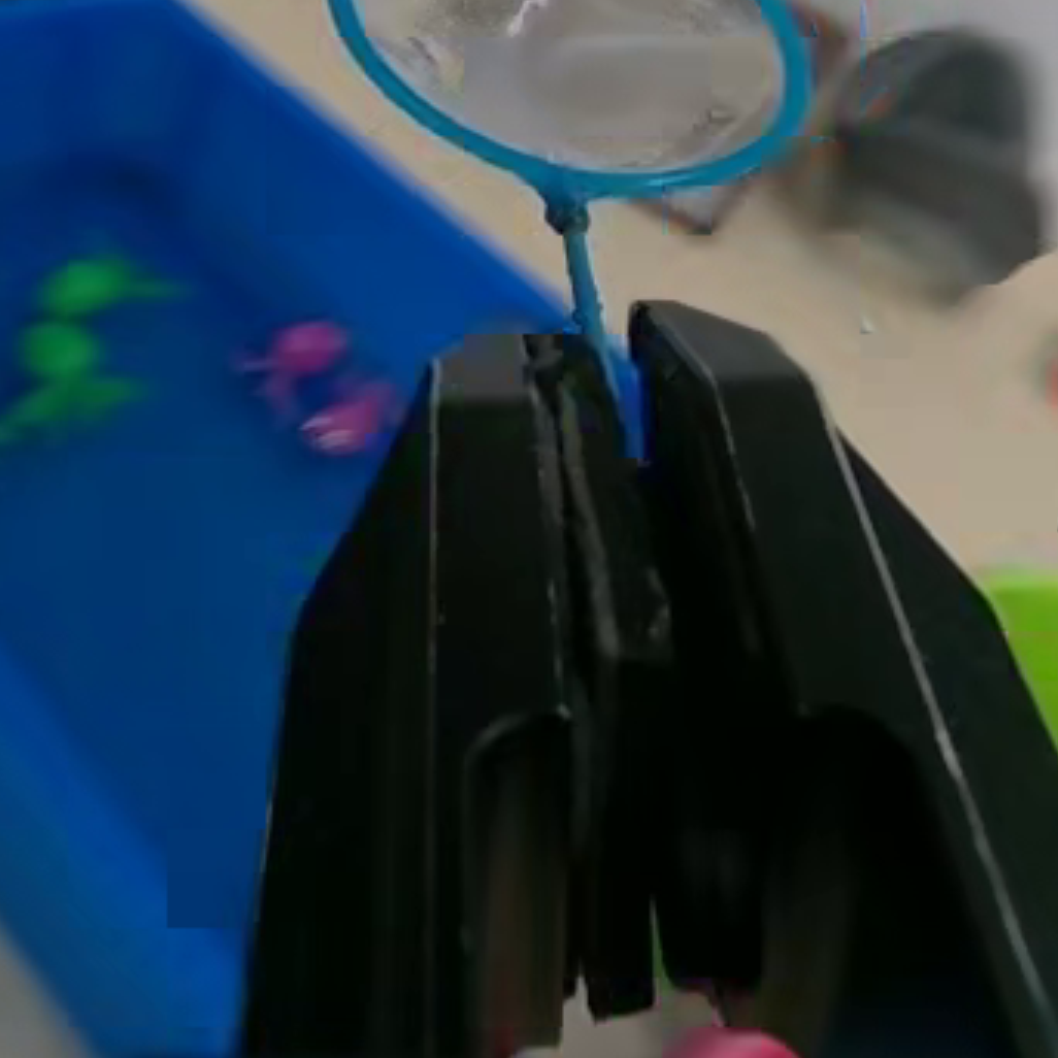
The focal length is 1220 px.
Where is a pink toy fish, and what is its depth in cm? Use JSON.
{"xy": [310, 351], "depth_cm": 35.6}
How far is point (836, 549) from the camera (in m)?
0.065
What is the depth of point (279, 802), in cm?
5.9
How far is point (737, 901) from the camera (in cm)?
6.3
